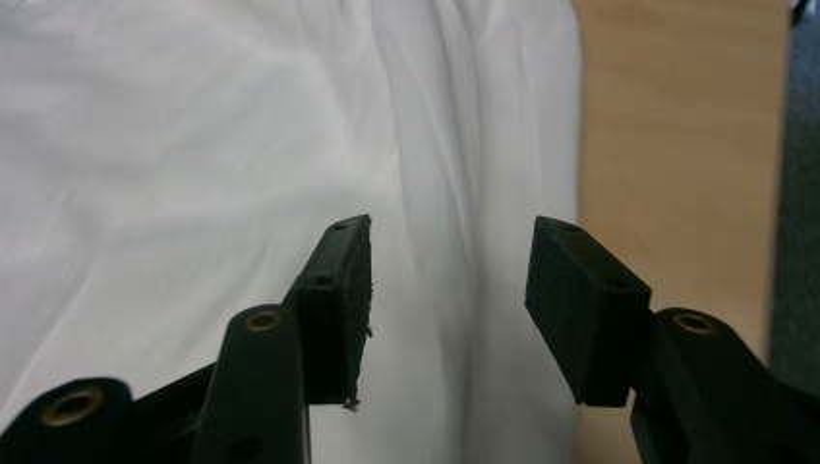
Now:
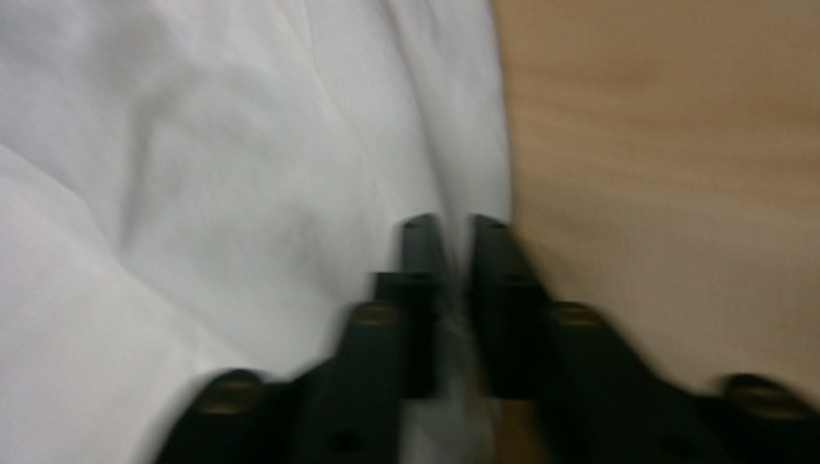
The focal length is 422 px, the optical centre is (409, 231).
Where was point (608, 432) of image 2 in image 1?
on the gripper
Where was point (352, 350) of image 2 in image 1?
on the gripper
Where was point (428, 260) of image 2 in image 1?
on the gripper
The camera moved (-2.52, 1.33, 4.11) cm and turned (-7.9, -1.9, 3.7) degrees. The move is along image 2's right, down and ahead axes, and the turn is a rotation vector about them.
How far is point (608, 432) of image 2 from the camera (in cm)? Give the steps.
Match in image 1: it moves with the camera, so can't triangulate
Depth by eye ≈ 4.9 cm
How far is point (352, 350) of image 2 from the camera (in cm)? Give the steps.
Match in image 1: it moves with the camera, so can't triangulate
Depth by eye ≈ 6.3 cm
